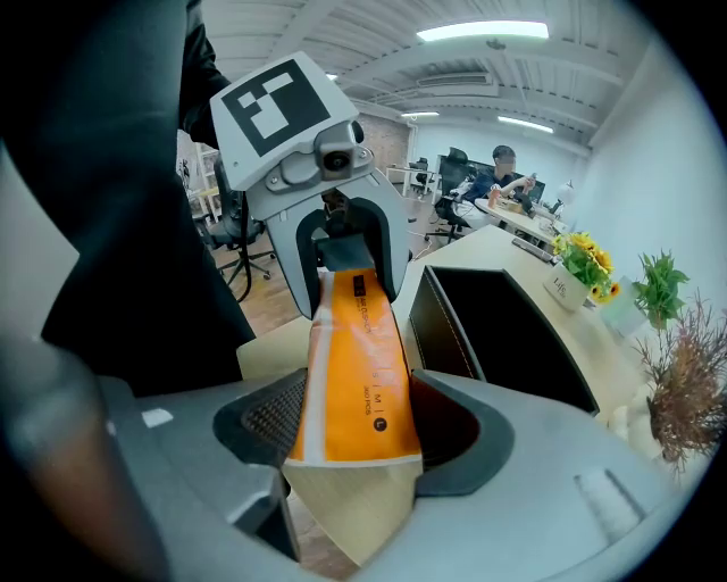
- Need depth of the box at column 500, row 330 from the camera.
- 0.198 meters
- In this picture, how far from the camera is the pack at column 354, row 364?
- 0.094 meters
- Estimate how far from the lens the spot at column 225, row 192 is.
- 0.936 meters
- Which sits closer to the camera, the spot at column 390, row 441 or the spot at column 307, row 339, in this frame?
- the spot at column 390, row 441
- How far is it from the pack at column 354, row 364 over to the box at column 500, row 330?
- 0.224 meters
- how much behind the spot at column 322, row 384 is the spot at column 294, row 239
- 0.041 meters
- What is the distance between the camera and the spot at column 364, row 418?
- 0.069 meters
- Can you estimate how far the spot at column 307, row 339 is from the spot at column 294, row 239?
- 0.149 meters
